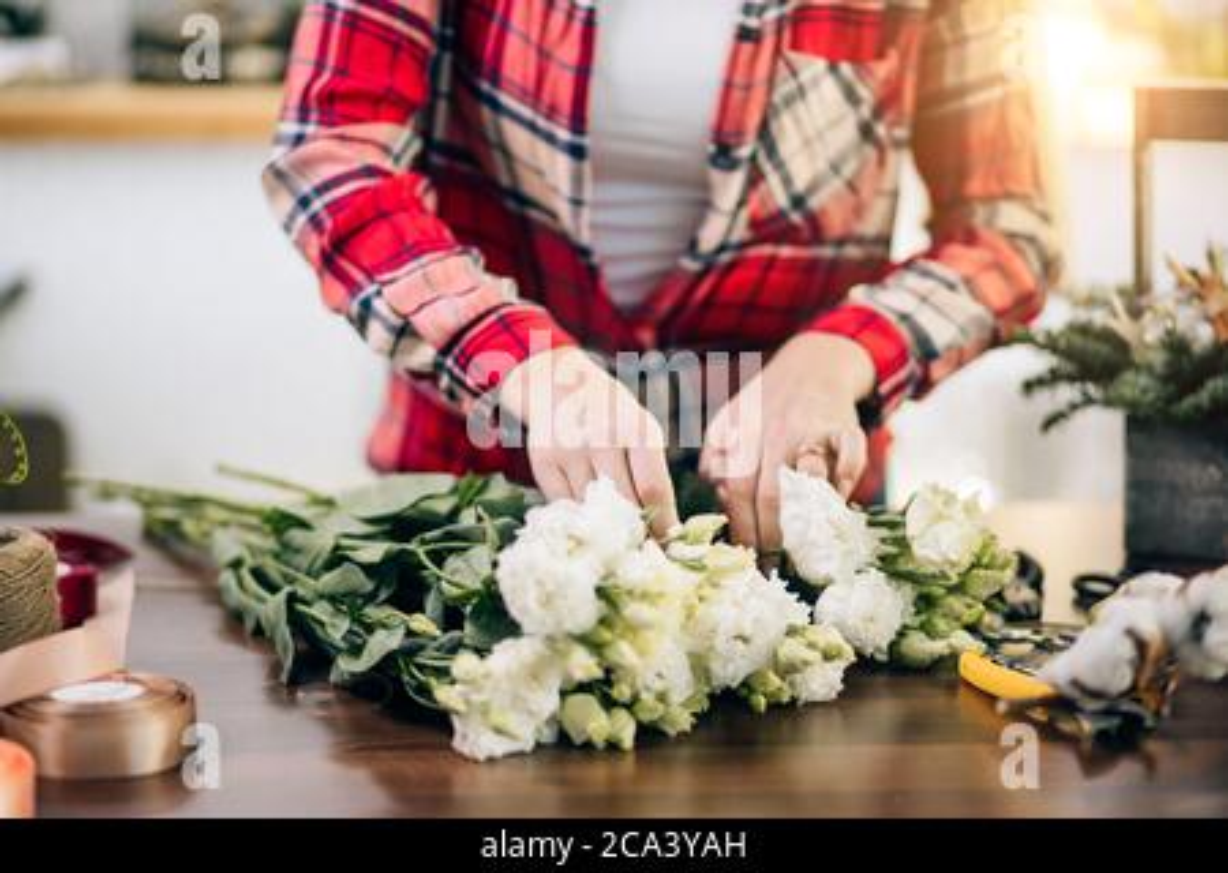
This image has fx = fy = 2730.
### What distance is there between the bouquet of white flowers @ <506, 607> and the white flower @ <566, 560>, in metres? Reply in plain English.
About 0.10 m apart.

### How much distance separates the camera from pixel <407, 626>, in metres? Reply in plain English.
Around 1.64 m.

### Find the depth of the bouquet of white flowers @ <506, 607>. [metres] Reply in plain English.
The bouquet of white flowers @ <506, 607> sits about 1.58 m away.

